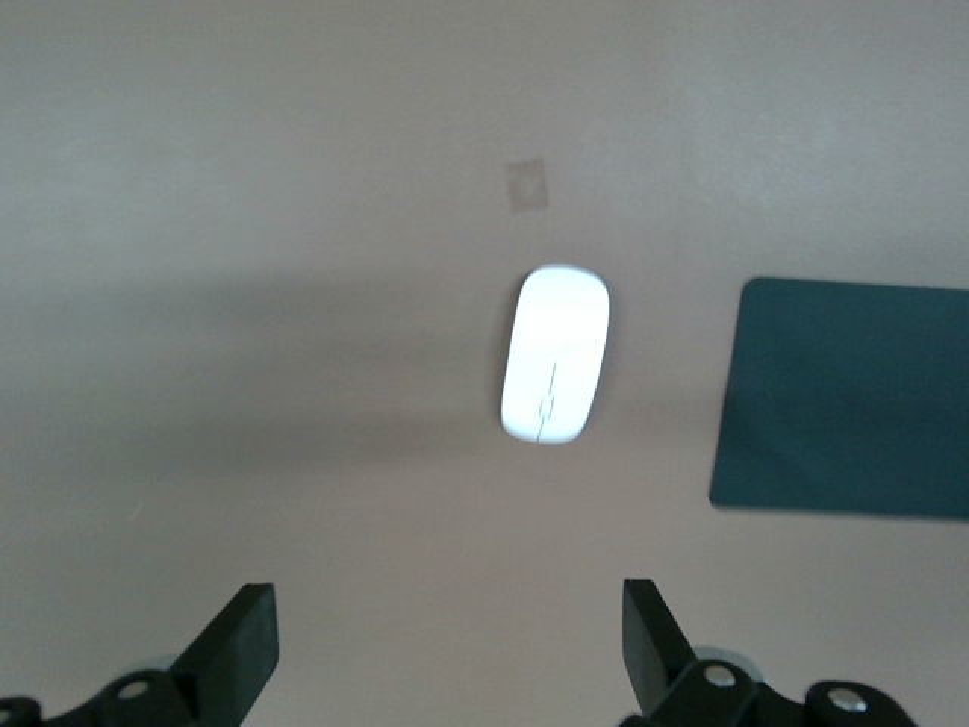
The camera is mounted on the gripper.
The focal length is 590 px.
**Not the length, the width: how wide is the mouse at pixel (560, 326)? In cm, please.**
Just about 5.9cm.

